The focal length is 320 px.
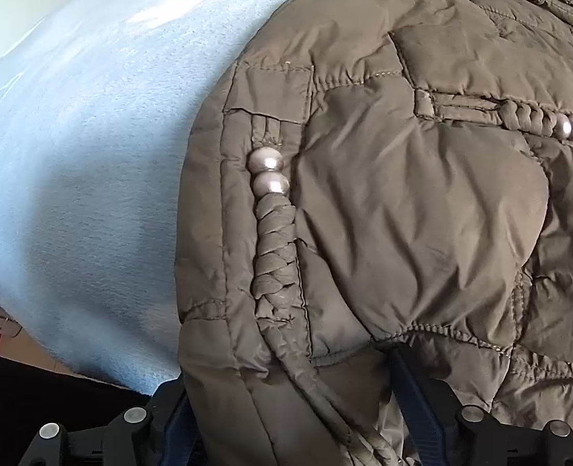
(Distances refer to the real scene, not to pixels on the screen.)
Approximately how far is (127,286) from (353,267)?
4.11 inches

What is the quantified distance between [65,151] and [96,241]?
0.077 m

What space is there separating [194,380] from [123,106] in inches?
6.65

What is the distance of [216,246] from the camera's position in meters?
0.093

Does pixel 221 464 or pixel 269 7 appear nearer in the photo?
pixel 221 464

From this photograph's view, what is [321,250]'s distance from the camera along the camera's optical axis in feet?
0.303

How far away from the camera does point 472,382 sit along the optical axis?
77 mm

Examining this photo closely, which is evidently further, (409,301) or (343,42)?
(343,42)

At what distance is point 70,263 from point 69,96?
0.145 m

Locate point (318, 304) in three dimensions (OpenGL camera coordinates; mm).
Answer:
(9, -20, -89)

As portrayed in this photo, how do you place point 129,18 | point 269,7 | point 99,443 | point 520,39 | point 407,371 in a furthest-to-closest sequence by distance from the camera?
point 129,18, point 269,7, point 520,39, point 407,371, point 99,443

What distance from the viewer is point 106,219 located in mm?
143

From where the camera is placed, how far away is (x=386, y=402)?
85 mm

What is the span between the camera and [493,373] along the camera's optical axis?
0.248 feet

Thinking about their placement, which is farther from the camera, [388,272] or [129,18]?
[129,18]

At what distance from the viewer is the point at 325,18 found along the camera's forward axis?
0.111 metres

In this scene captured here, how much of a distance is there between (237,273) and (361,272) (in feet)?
0.117

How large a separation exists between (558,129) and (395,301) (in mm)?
95

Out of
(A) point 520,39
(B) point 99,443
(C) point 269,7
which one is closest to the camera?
(B) point 99,443

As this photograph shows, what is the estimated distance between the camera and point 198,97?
16.0 cm

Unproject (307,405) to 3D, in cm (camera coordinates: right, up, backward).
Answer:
(0.6, -4.8, -8.0)

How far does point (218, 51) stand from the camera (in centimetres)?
17.8

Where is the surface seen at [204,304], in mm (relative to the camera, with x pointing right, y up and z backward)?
(-24, -20, -89)
